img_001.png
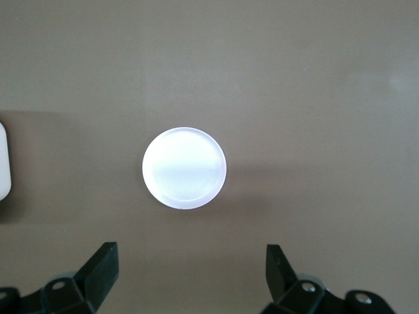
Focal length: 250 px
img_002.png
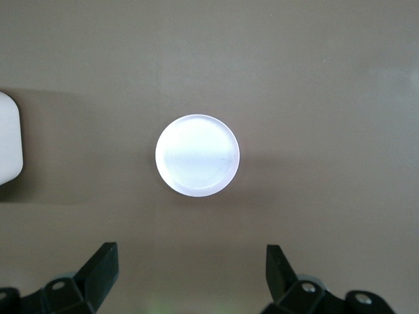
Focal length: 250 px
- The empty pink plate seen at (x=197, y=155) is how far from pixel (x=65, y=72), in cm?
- roughly 33.4 centimeters
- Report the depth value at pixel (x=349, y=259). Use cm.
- 63.2 centimeters, roughly.
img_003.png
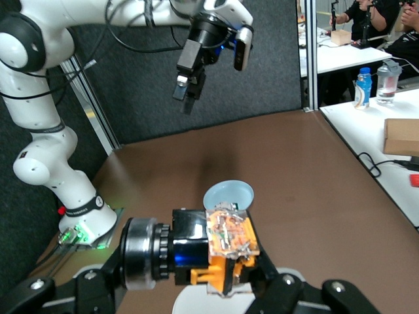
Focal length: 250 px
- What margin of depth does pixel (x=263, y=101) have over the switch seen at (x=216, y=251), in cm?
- by 132.7 centimeters
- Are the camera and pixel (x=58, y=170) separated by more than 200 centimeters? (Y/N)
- N
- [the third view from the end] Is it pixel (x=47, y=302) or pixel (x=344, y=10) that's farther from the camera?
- Pixel (x=344, y=10).
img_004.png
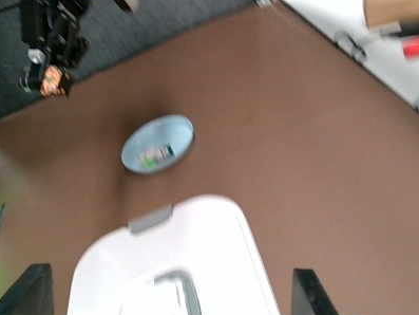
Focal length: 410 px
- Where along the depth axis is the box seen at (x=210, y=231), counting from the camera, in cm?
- Approximately 50.1 centimeters.
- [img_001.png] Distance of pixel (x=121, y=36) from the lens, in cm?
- Roughly 53.5 centimeters from the viewpoint.
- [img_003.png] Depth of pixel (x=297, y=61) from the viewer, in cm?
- Pixel (x=297, y=61) sits about 132.9 centimeters away.
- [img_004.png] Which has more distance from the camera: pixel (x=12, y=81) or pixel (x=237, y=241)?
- Pixel (x=12, y=81), by depth.
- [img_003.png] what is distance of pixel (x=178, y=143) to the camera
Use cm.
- Roughly 141.5 centimeters from the viewpoint.
